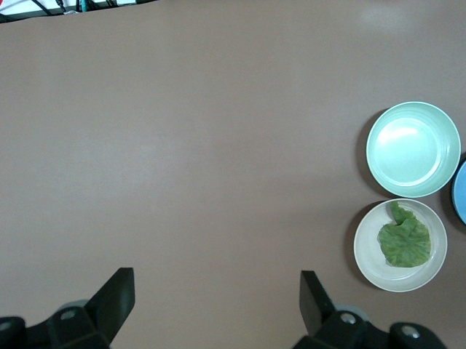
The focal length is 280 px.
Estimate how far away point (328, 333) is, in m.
0.10
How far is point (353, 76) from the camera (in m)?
0.59
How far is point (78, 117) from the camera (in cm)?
58.1
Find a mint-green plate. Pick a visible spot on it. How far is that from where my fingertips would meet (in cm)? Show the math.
Where the fingertips would meet: at (217, 284), depth ≈ 16.4 cm
Mint-green plate: at (413, 150), depth ≈ 59.4 cm
Forward = object depth - fingertip depth = 59.4 - 16.4 = 43.0 cm
Right of the fingertips ≈ 38.8 cm
Down from the fingertips ≈ -11.9 cm
Straight-line distance = sqrt(forward^2 + right^2 + down^2) = sqrt(43.0^2 + 38.8^2 + (-11.9)^2) = 59.1 cm
